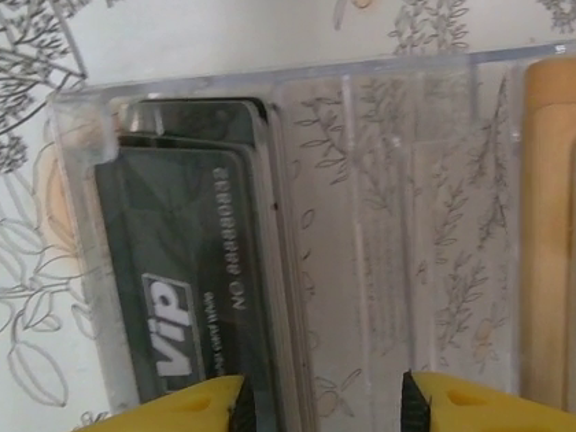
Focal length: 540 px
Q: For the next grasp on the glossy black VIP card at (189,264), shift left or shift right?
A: Left.
